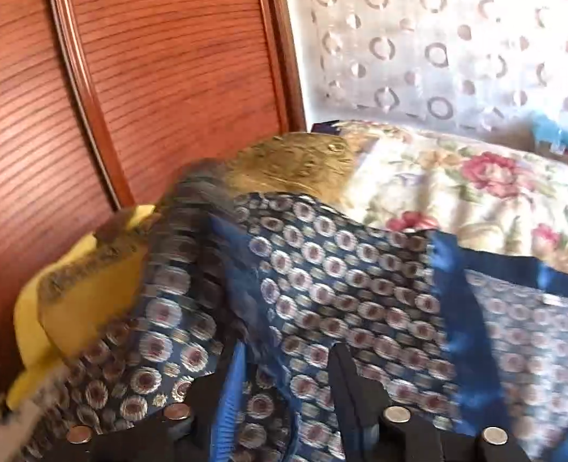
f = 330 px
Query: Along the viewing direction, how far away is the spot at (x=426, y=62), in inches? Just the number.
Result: 60.7
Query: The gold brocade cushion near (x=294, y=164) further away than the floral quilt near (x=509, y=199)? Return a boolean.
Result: False
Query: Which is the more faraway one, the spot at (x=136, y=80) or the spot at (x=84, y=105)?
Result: spot at (x=136, y=80)
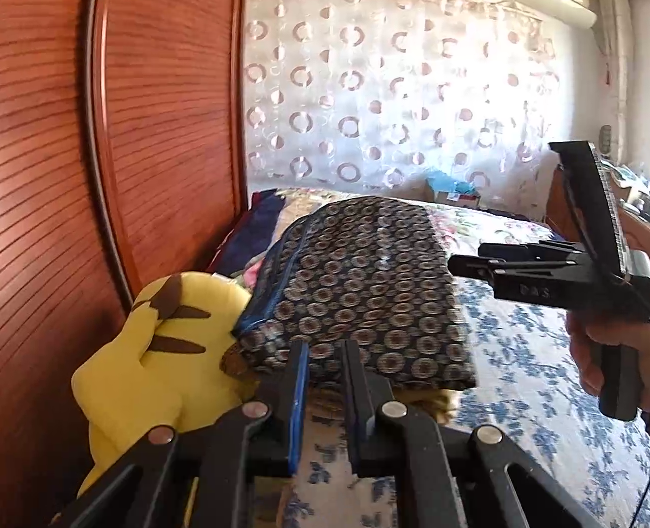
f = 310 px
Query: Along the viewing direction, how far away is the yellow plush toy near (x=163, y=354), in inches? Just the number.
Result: 14.5
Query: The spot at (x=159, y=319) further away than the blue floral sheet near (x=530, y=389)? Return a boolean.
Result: True
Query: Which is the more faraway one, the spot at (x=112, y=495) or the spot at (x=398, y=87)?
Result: spot at (x=398, y=87)
